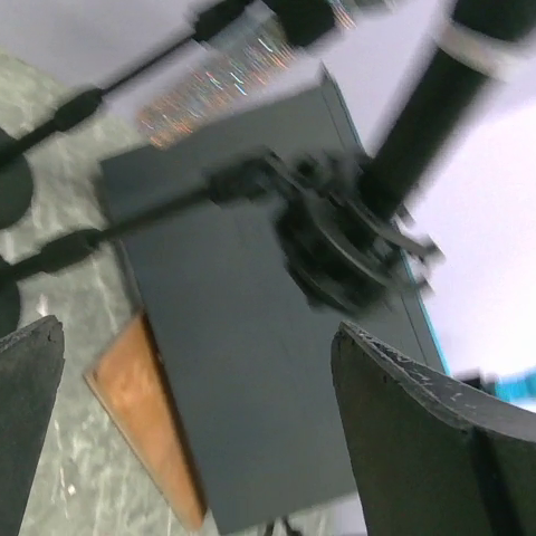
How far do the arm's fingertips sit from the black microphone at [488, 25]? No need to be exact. 0.17 metres.
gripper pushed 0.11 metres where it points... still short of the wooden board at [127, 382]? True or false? True.
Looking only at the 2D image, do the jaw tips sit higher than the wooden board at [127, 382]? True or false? True.
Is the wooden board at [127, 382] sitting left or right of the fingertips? Left.
